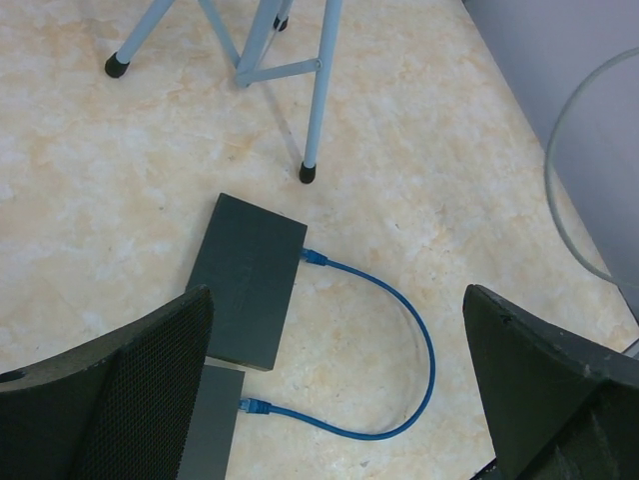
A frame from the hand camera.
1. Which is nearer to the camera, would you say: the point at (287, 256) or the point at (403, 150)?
point at (287, 256)
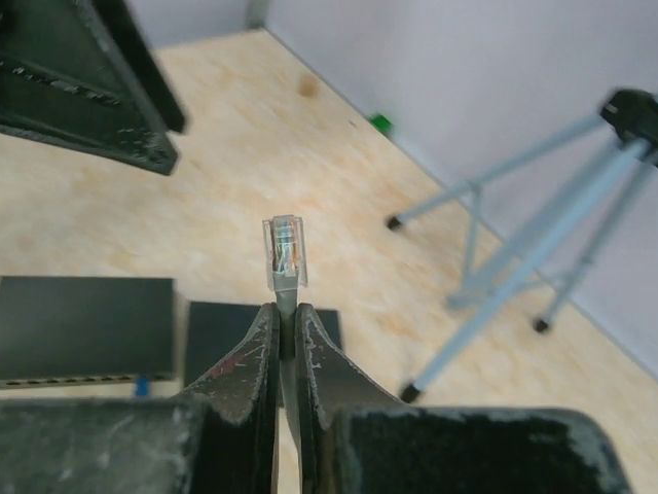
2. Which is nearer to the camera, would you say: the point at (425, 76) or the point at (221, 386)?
point at (221, 386)
